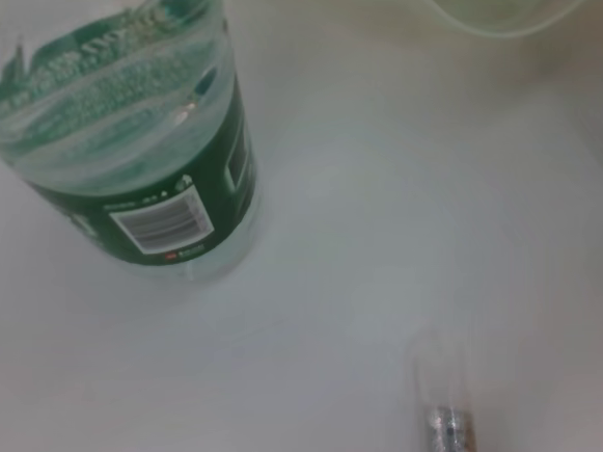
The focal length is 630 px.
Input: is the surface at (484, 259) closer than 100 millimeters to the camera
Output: No.
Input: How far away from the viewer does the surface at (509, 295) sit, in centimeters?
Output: About 20.9 centimeters.
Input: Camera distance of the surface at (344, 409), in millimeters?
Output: About 198 millimeters.
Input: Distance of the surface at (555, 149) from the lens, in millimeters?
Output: About 228 millimeters.
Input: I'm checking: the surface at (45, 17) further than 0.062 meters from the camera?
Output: Yes.
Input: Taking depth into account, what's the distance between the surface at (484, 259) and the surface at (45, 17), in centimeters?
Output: About 15.8 centimeters.
